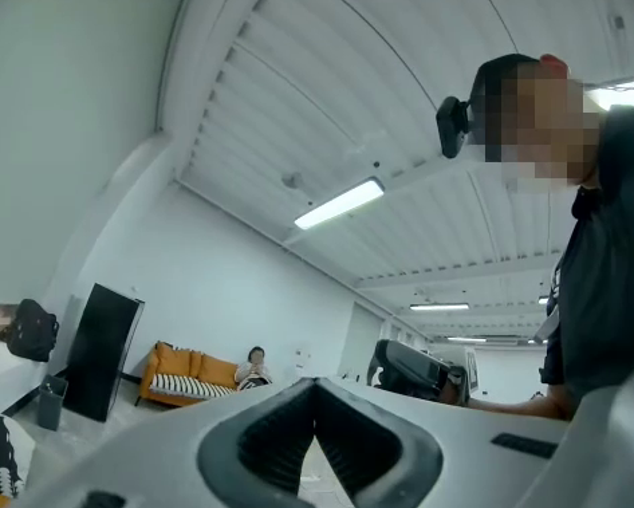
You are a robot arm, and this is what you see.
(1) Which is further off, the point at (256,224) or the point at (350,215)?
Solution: The point at (256,224) is further away.
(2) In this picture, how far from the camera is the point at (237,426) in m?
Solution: 0.06 m from the camera.
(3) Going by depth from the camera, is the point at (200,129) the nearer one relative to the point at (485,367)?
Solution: yes
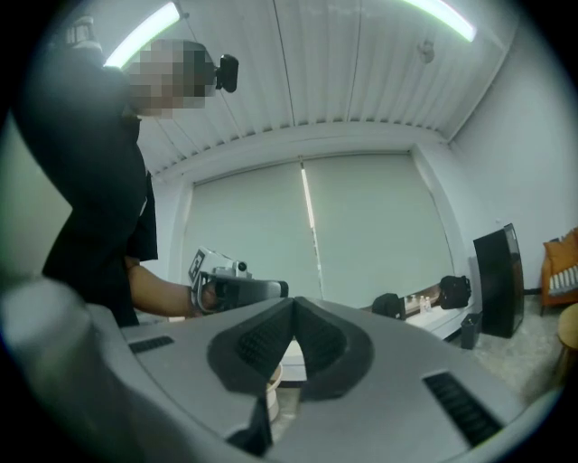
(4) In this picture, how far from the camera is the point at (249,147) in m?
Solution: 1.49 m from the camera.
